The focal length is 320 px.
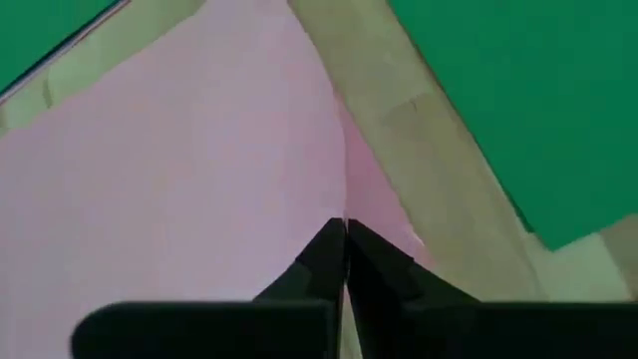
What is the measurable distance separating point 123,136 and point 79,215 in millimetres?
67

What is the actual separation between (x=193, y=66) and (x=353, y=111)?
12.1 centimetres

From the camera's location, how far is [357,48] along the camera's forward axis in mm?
215

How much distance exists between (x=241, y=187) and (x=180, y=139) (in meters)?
0.059

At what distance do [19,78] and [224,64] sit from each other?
178 mm

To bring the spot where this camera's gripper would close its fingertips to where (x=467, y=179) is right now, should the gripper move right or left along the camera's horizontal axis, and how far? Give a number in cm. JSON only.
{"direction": "right", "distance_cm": 7.9}

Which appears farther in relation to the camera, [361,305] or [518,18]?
[518,18]

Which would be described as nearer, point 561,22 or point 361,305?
point 361,305

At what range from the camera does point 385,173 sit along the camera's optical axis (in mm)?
202

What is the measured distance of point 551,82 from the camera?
0.192m

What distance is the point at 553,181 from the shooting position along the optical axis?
0.607ft

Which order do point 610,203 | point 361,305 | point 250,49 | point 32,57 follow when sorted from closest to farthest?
point 361,305, point 610,203, point 250,49, point 32,57

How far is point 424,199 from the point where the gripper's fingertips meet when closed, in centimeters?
10.3

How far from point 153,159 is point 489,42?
238 millimetres

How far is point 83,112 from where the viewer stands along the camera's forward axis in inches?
9.72

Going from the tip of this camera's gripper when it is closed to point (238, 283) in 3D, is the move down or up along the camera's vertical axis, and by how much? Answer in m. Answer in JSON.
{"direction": "down", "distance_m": 0.048}

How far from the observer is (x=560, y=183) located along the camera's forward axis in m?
0.184

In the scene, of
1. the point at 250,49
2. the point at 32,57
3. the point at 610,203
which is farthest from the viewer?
the point at 32,57

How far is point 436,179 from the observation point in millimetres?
196

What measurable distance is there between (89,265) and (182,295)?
7.7cm

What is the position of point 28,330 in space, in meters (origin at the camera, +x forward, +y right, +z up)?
(0.232, -0.208, -0.108)

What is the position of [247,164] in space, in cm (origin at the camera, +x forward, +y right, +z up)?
(21.8, -4.7, 1.1)

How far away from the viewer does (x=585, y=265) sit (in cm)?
17.7

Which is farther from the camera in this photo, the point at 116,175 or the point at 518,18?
the point at 116,175

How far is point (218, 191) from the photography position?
0.220 m

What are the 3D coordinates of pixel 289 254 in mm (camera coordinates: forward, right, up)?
(206, -17, -47)

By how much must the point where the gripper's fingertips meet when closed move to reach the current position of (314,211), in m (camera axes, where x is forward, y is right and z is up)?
(0.097, -0.012, -0.001)
